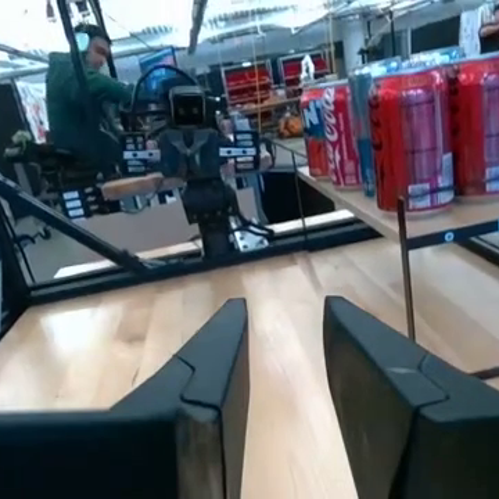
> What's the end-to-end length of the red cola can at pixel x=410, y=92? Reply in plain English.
I'd say 11.4 cm.
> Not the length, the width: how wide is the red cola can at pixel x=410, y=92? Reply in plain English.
My estimate is 6.2 cm.
